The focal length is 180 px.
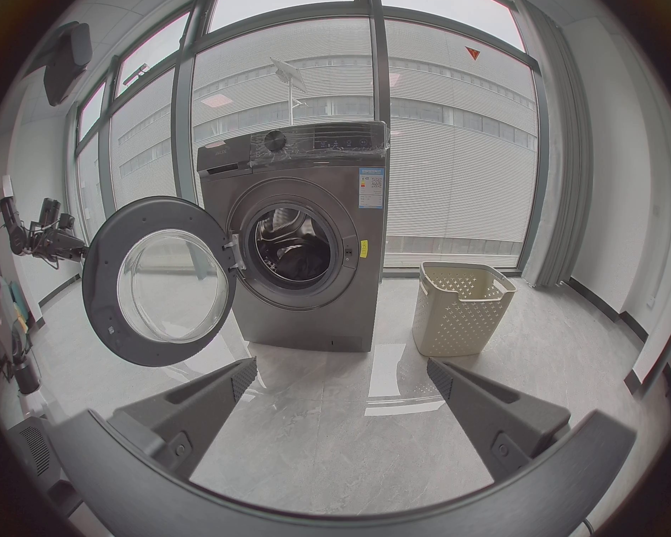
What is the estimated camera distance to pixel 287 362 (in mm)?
719

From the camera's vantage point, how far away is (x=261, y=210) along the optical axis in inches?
20.64

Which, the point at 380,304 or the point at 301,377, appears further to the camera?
the point at 380,304

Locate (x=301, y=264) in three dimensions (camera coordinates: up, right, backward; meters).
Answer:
(0.015, -0.127, -0.674)

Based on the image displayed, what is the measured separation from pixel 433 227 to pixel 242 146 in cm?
126.7

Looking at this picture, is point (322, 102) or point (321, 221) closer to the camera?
point (321, 221)

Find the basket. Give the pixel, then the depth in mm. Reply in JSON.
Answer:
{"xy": [461, 307], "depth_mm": 570}

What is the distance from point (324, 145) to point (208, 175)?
15.03 inches

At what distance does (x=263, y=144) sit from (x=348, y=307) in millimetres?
579

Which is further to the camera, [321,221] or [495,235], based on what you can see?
[495,235]

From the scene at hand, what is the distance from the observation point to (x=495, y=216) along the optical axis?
3.745ft

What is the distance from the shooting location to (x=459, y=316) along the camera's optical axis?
588mm

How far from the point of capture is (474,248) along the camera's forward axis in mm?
1288

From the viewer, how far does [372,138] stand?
40.6 cm

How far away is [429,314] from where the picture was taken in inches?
24.86

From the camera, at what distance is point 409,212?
118.9 cm

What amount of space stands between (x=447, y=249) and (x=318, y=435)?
4.712 feet

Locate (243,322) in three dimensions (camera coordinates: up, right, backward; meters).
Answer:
(-0.237, -0.401, -0.739)
